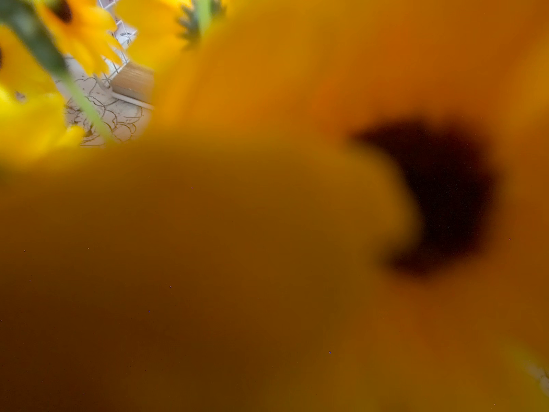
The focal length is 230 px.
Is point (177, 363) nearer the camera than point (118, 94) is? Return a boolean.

True

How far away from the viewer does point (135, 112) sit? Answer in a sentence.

The distance between the lens and point (135, 112) is 18.6 cm.

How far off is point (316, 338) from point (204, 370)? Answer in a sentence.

Point (204, 370) and point (316, 338) sit about 2.3 cm from each other.

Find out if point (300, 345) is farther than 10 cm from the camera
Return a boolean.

False

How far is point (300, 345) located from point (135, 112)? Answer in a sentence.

A straight line from point (300, 345) to point (135, 112) would be 21.1 cm long.

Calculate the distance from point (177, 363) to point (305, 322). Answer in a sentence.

The actual distance between point (177, 363) and point (305, 322) is close to 2.6 cm.

